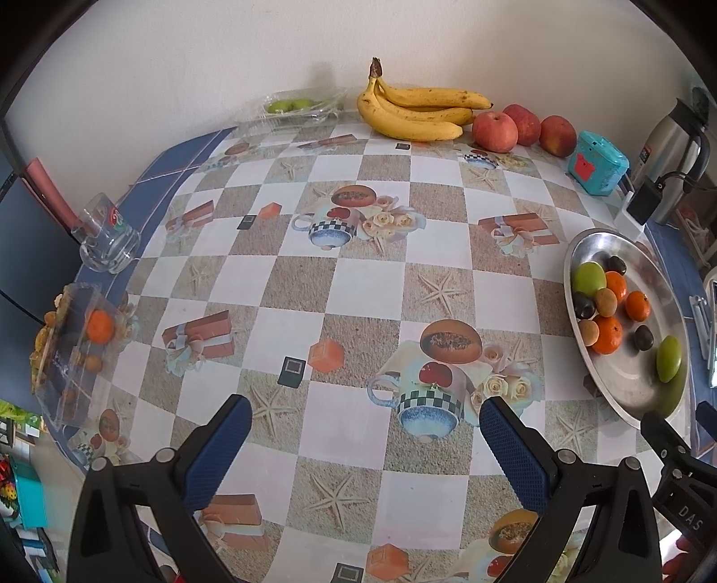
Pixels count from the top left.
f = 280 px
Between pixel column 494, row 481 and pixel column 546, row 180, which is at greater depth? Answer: Pixel column 546, row 180.
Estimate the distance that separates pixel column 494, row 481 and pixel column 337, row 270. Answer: 0.233 m.
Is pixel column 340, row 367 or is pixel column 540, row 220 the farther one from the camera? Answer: Pixel column 540, row 220.
